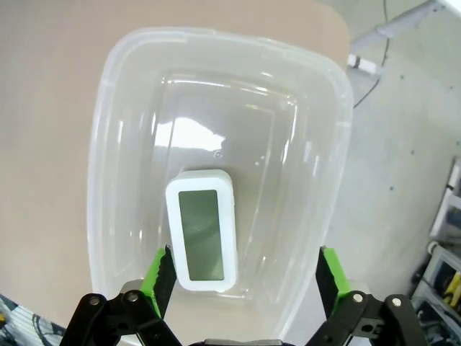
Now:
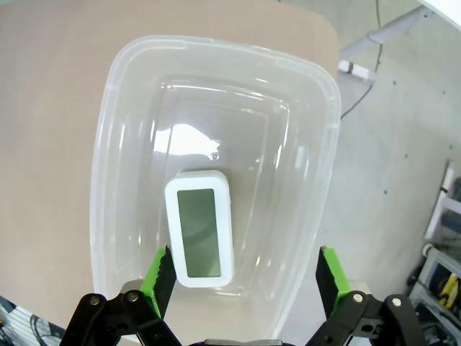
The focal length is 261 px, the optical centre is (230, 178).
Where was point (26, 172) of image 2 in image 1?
[24, 171]
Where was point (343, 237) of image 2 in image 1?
[348, 233]
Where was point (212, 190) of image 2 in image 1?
[214, 191]
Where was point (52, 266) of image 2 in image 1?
[52, 265]
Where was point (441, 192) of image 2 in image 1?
[447, 190]
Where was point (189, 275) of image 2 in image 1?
[191, 278]
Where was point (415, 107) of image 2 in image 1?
[422, 103]
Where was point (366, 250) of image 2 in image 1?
[372, 247]
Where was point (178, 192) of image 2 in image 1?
[180, 193]
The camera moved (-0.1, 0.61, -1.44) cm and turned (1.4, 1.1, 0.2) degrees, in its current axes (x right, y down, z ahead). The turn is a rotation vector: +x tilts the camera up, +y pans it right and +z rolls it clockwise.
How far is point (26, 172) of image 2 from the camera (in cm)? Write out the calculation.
Match in image 1: (24, 171)
Lens distortion: too large to triangulate
Depth by eye ≈ 31.4 cm
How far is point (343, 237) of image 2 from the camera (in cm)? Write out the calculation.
Match in image 1: (348, 233)
Lens distortion: too large to triangulate
Depth by eye ≈ 126.1 cm
